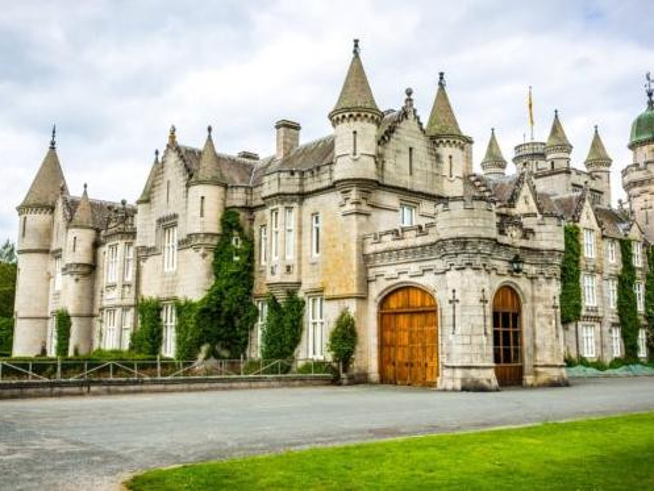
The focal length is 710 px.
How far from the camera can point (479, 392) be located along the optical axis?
23144 millimetres

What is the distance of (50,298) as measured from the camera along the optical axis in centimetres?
4748

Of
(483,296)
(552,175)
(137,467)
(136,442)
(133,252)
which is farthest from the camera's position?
(552,175)

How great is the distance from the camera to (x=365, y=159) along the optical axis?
29382 mm

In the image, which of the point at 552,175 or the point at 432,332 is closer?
the point at 432,332

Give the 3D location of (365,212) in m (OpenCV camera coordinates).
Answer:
(1.59, -1.37, 29.49)

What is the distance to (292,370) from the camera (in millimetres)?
29931

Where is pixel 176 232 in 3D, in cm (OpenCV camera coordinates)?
(-770, -68, 3629)

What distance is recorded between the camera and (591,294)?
43.8m

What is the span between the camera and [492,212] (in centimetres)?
2539

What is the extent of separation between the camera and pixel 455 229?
2496cm

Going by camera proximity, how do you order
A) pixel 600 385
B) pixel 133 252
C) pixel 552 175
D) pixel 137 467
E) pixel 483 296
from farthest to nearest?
pixel 552 175
pixel 133 252
pixel 600 385
pixel 483 296
pixel 137 467

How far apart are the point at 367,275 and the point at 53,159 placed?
3006cm

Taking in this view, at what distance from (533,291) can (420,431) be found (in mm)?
16357

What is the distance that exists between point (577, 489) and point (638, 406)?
38.1 feet

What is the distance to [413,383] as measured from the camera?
27.4 metres

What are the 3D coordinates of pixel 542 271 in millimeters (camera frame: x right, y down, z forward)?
(8583, 1046, 28046)

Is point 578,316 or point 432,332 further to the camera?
point 578,316

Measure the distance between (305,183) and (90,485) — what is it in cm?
2431

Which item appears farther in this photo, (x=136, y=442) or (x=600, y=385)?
(x=600, y=385)

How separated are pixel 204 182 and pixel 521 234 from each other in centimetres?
1511

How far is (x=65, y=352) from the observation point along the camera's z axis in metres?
44.0

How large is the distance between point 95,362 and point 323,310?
977 cm
